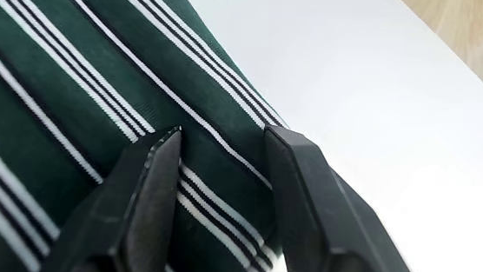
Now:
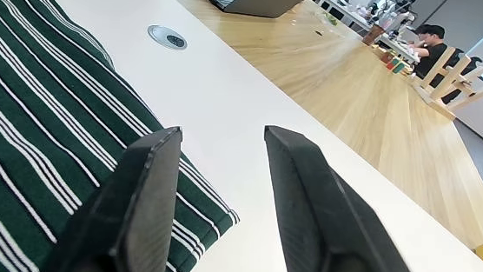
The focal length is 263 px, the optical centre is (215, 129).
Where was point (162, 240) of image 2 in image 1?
on the gripper
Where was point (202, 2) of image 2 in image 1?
out of view
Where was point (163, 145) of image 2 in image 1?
on the gripper
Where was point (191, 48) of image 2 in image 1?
out of view
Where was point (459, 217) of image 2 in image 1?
out of view
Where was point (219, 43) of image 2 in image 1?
out of view
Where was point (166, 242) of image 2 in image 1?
on the gripper
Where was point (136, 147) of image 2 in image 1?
on the gripper
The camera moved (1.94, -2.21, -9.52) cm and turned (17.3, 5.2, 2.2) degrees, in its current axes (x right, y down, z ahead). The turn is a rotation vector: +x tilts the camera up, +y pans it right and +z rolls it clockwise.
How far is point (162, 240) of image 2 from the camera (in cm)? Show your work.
In image 1: it moves with the camera, so can't triangulate
Estimated depth ≈ 7.2 cm
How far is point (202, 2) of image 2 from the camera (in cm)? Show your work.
In image 1: out of view, so can't triangulate
Estimated depth ≈ 58.9 cm
